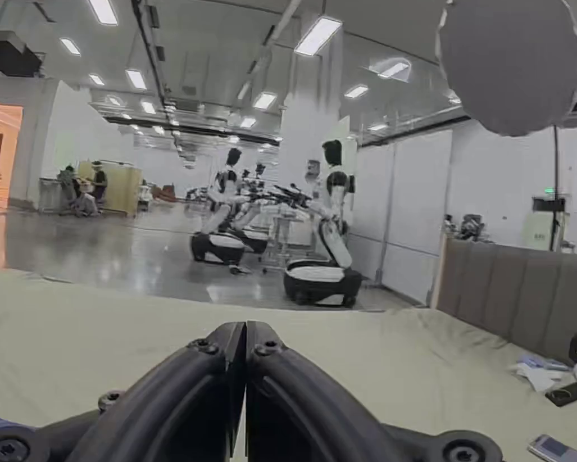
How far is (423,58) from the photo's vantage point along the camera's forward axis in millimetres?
7240

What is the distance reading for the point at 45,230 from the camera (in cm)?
419.1

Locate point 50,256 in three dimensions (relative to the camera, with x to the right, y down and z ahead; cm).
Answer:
(-270.8, 37.8, 299.3)

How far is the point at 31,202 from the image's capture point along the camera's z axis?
17.892ft

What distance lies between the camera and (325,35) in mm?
4085

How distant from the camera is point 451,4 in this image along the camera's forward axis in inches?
47.86

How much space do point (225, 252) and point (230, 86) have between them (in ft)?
20.31

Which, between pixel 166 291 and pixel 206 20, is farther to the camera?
pixel 206 20

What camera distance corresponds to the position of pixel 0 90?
15.775 ft

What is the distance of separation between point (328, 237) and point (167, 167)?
6426 mm

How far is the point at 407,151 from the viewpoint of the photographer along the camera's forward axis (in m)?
3.50

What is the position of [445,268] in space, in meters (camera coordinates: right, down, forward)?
(0.757, 0.195, 1.437)

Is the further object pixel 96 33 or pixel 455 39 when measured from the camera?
pixel 96 33

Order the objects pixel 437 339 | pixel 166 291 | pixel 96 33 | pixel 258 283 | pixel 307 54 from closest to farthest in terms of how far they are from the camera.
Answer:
pixel 437 339 < pixel 166 291 < pixel 258 283 < pixel 307 54 < pixel 96 33

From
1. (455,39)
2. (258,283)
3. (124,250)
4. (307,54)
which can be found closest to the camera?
(455,39)

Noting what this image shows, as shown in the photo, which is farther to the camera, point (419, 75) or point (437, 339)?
point (419, 75)

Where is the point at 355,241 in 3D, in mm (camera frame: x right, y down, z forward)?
(970, 160, 4552)

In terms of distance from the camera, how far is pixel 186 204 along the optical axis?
26.334 ft

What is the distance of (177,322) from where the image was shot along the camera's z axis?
94.1cm

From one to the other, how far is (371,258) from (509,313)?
309.4 centimetres

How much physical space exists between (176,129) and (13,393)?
8.48 m

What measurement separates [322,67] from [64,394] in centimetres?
720.3

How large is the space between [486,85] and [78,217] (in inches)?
291.88
